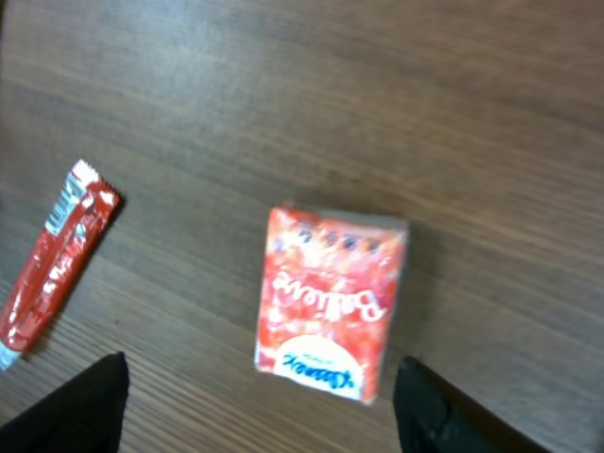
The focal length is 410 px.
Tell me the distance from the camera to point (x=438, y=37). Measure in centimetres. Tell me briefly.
About 15.9 cm.

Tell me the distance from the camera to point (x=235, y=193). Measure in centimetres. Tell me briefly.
About 19.1 cm.

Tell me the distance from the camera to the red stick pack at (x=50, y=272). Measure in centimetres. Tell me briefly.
About 21.9 cm.

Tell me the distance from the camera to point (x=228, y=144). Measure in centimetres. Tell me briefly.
About 18.7 cm.

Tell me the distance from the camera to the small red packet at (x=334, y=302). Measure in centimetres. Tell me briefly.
About 15.1 cm.

